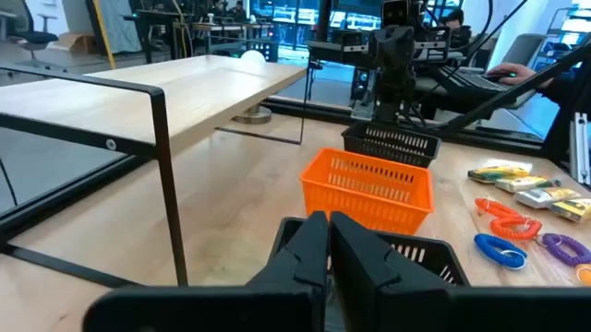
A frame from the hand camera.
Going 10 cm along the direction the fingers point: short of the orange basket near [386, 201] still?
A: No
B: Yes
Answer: B
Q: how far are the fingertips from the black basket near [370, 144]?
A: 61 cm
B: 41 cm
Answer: B
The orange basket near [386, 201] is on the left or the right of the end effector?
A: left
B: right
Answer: B
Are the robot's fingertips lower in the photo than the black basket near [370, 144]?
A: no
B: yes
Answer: B
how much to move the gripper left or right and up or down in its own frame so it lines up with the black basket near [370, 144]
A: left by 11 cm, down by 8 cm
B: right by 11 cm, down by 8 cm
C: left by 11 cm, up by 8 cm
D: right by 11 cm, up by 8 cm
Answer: B
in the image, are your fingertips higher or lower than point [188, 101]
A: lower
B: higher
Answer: A
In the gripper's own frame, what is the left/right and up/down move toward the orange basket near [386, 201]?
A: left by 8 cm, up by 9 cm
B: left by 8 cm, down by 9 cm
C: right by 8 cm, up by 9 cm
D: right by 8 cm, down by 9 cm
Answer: D
